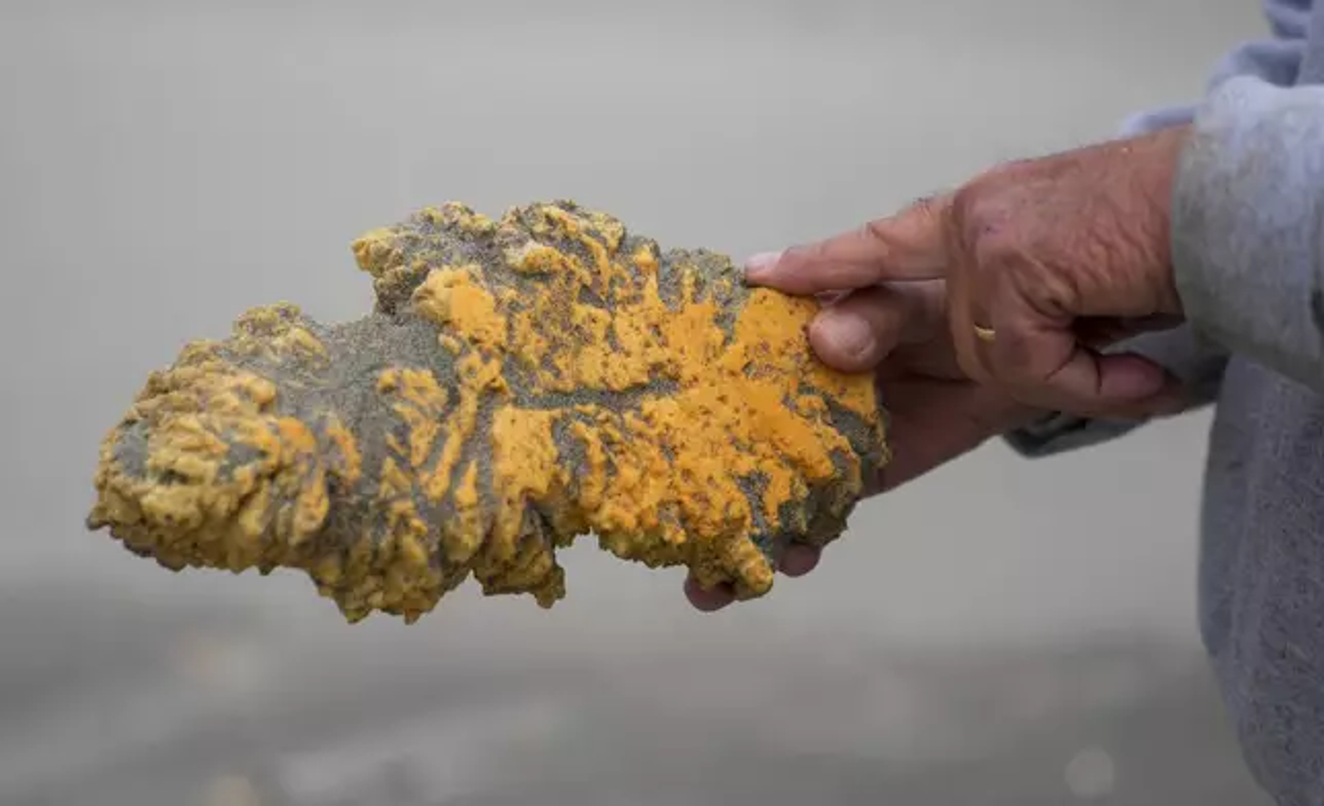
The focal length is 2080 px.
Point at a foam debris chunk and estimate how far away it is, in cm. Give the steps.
Pixel: (496, 424)
Opposite edges: (101, 455), (872, 393)
Size in the image = √((872 - 101)² + (455 - 393)²) = 773 px
Physical size ≈ 28.0 cm
Distance from the camera = focal length × physical size / size in the image = 2080 × 28.0 / 773 = 75.3 cm
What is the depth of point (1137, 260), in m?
0.706
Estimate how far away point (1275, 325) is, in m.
0.679
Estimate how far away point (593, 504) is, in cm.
75.2
